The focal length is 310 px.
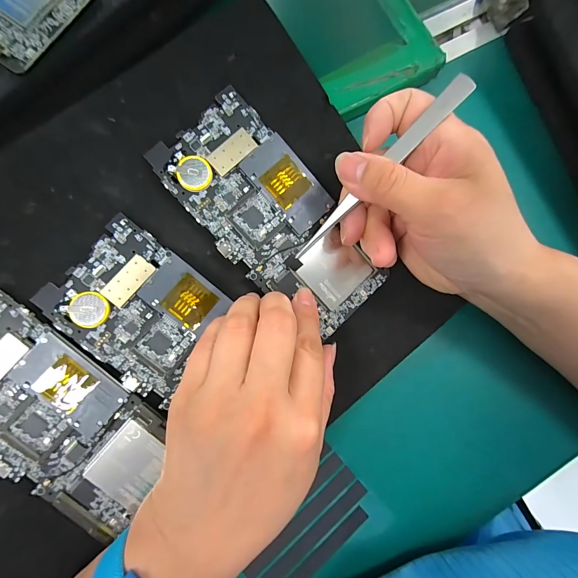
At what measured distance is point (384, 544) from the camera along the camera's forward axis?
0.675ft

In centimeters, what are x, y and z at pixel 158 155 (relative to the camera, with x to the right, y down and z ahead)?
(-7.7, -7.9, 18.3)

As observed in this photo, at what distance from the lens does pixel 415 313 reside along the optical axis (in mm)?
214

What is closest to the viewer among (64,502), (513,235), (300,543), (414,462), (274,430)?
(274,430)

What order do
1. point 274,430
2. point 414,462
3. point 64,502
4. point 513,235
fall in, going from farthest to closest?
point 414,462, point 64,502, point 513,235, point 274,430

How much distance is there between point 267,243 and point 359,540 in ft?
0.666

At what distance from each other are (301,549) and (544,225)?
0.295 metres

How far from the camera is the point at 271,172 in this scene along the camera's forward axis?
0.192 metres

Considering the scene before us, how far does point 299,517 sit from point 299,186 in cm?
21.3

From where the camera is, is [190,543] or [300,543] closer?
[190,543]

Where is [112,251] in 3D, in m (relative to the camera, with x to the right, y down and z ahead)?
(-0.104, -0.022, 0.182)

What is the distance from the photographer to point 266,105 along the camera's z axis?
7.63 inches

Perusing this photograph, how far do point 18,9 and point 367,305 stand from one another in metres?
0.266

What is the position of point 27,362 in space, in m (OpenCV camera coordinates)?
(-0.145, 0.041, 0.173)

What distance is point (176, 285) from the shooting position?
0.184 m

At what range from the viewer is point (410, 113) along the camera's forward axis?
16.4 centimetres

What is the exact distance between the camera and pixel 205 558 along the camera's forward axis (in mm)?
132

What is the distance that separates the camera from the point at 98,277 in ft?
0.590

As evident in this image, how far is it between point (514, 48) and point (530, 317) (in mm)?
225

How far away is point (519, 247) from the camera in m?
0.157

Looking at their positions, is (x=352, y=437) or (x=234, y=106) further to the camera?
(x=352, y=437)

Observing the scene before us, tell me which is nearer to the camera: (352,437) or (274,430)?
(274,430)
